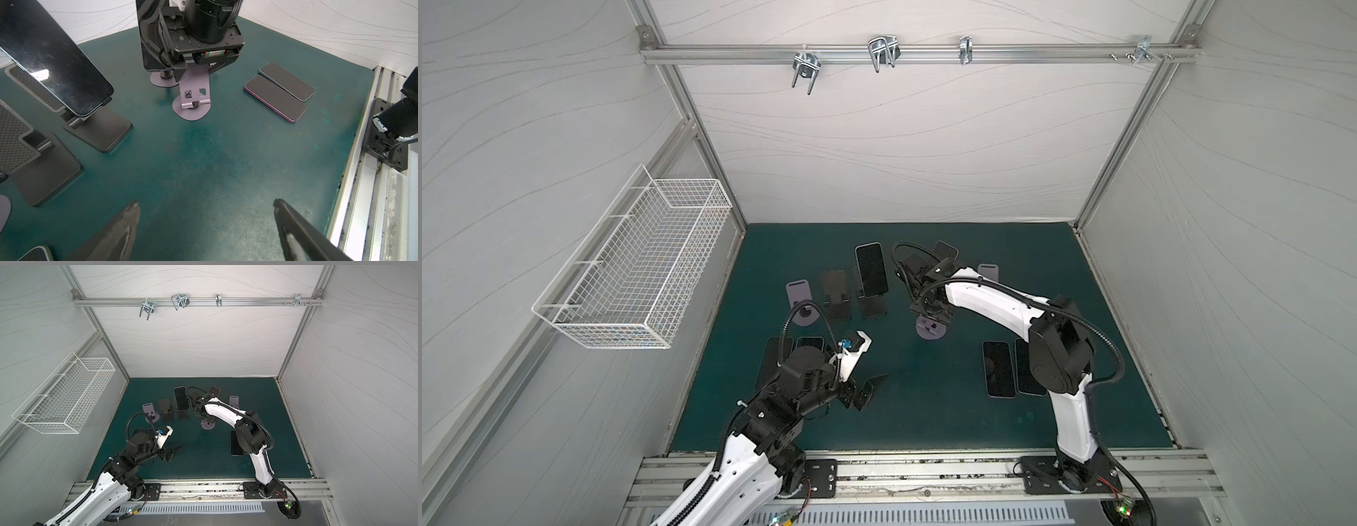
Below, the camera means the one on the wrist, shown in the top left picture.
In the wrist camera view, aligning the jaws with the empty lilac stand at column 194, row 90 takes a move of 19 mm left and 20 mm up.
The gripper's remaining advance to be level with the empty lilac stand at column 194, row 90 is 210 mm.
